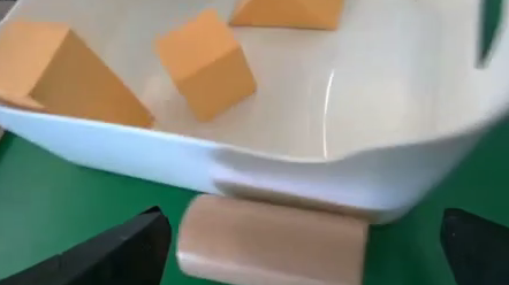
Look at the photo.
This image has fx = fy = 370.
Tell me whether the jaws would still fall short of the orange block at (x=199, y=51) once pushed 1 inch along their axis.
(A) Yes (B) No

(A)

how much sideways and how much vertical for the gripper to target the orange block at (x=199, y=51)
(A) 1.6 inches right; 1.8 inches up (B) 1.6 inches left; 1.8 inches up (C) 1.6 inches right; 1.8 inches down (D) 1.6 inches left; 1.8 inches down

(B)

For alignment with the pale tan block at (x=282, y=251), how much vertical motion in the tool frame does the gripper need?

0.3 inches down

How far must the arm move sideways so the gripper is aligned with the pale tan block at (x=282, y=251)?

0.3 inches left

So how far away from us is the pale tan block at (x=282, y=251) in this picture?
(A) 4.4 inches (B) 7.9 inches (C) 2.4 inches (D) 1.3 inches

(A)

